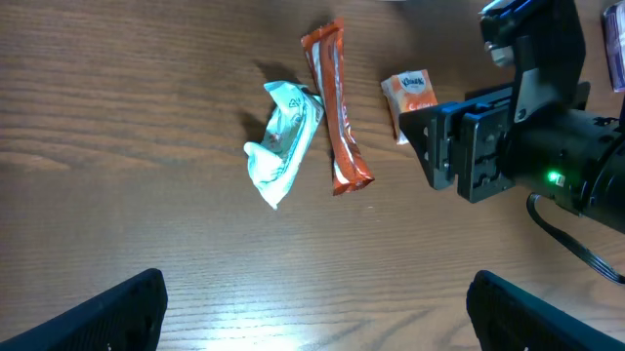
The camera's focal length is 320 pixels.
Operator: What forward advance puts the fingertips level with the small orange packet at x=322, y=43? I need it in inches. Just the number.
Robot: 11
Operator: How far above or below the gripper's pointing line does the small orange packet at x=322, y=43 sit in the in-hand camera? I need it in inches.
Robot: up by 2
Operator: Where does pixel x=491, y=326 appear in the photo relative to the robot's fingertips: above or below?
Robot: below
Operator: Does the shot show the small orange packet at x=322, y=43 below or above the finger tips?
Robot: above
